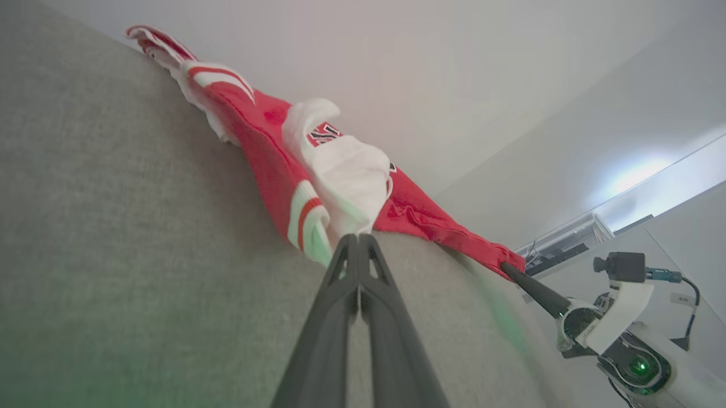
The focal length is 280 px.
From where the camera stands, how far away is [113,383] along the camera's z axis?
0.271ft

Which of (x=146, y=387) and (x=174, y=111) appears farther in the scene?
(x=174, y=111)

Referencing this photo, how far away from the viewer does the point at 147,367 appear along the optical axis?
9.1cm

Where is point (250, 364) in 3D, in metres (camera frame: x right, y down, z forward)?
(-0.048, 0.063, 0.116)

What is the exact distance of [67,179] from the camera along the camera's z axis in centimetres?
10.5

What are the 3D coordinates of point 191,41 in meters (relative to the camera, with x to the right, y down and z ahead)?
(-0.193, -0.199, 0.304)

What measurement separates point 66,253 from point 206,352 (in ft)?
0.198

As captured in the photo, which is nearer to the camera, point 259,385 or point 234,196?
point 259,385

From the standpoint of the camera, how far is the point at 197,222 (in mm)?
136

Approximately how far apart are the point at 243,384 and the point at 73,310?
64mm

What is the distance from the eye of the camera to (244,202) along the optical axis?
0.168 meters

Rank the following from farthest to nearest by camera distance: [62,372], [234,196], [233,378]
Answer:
[234,196], [233,378], [62,372]

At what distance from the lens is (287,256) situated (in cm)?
16.6

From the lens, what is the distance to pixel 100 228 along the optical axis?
104 millimetres

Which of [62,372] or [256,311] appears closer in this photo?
[62,372]

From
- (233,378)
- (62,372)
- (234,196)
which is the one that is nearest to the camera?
(62,372)

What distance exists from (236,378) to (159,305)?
0.042 m

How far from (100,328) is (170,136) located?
11.2 cm

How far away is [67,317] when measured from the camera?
0.083m

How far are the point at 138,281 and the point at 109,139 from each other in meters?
0.076

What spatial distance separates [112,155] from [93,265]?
0.058 meters

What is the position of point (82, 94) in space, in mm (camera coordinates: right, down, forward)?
(-141, -62, 131)

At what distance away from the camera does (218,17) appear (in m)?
0.293
